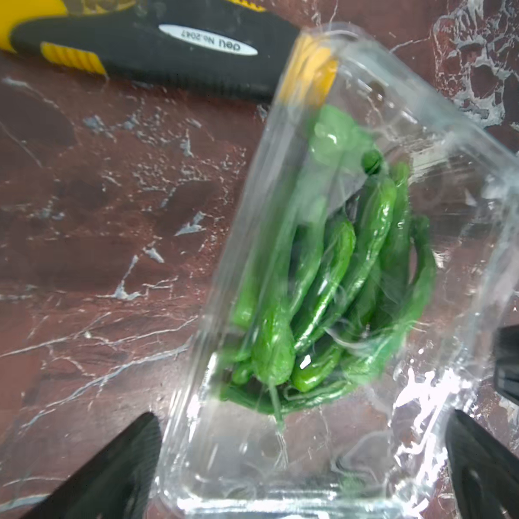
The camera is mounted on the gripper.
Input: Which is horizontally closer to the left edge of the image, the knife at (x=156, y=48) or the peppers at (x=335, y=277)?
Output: the knife
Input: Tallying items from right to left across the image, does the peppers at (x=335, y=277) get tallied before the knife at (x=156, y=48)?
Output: yes
